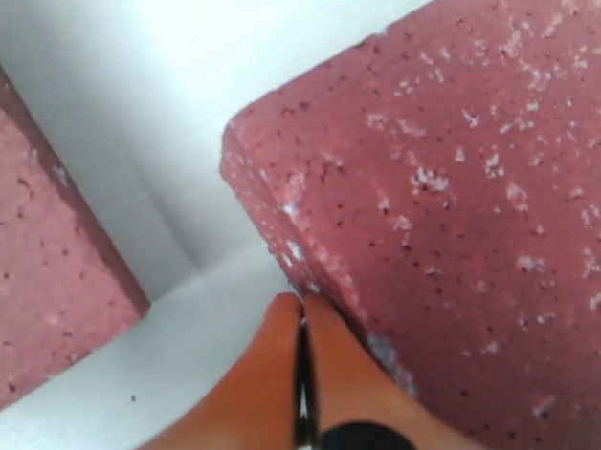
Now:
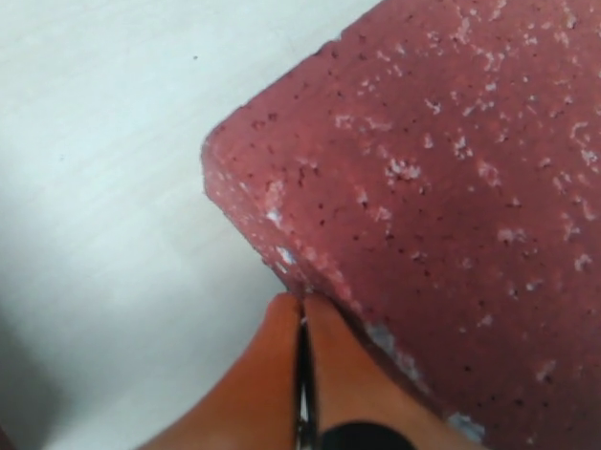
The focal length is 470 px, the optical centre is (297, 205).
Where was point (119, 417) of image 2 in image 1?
[224, 286]
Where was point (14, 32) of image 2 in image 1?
out of view
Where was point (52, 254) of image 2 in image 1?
[178, 133]
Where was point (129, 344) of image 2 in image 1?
[238, 224]
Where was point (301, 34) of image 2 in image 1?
out of view
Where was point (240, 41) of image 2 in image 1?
out of view
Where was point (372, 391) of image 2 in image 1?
on the gripper
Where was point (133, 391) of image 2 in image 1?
[238, 265]
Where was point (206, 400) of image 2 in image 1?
on the gripper
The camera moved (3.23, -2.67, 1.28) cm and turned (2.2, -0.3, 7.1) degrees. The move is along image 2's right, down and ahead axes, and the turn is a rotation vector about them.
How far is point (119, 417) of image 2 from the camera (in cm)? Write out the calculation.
Same point in image 1: (224, 286)
Lens distortion: small
Without the rotation = (224, 286) rotated by (-2.2, 0.3, -7.1) degrees = (238, 313)
Shift in x = 238 - 119 = 119 px
Pixels from centre = 238 - 297 = -59 px
Depth = (focal length * move right - pixels from centre * move ahead) / shift = (470 * 3.23 - (-59) * 1.28) / 119 = (1518.1 - (-75.52)) / 119 = 1593.62 / 119 = 13.4 cm
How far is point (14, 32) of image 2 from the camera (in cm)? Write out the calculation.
Same point in image 1: out of view, so can't triangulate
Depth ≈ 14.6 cm
